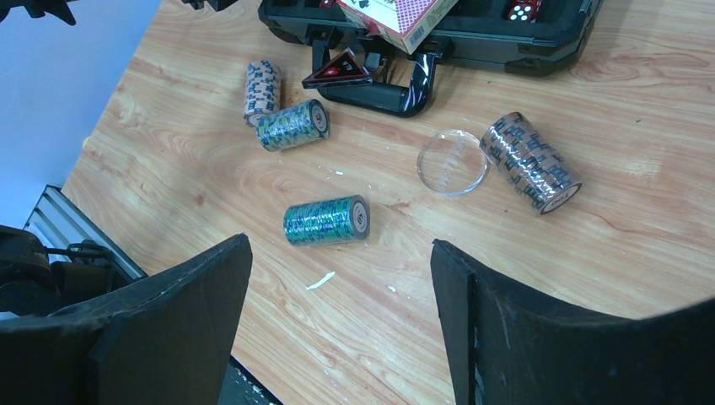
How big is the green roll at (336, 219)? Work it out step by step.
Real size ≈ 7.7 cm
Opposite edges: (283, 226), (369, 216)
Size in the image = √((369 - 283)² + (226 - 216)²) = 87 px
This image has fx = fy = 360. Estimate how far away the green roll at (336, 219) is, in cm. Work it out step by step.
Depth = focal length × real size / size in the image = 360 × 7.7 / 87 = 31.9 cm
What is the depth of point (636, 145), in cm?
25.2
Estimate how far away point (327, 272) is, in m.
0.34
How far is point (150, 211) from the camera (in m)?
0.49
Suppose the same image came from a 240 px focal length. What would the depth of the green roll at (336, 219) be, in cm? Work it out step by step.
Depth = focal length × real size / size in the image = 240 × 7.7 / 87 = 21.2 cm
